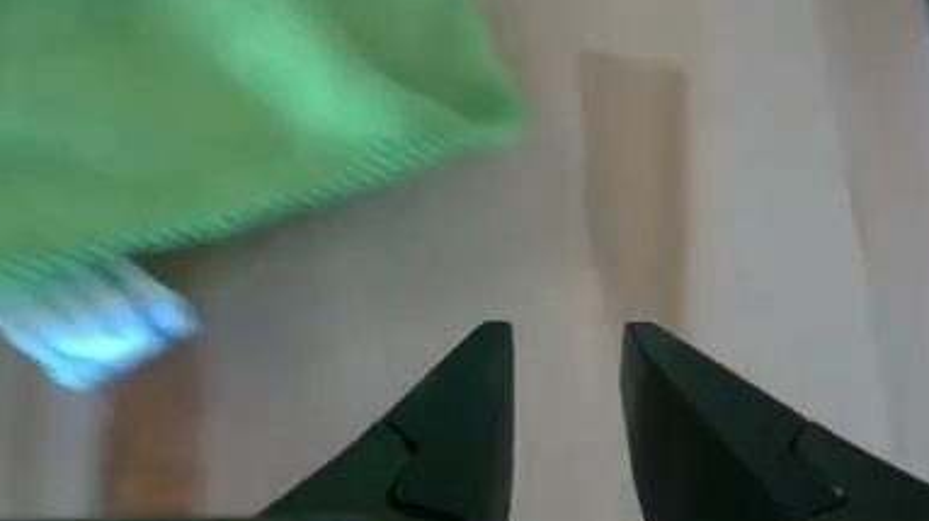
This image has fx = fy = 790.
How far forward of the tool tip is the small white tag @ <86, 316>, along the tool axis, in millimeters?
14 millimeters.

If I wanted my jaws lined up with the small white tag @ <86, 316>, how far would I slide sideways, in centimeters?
Left 7.7 centimeters.

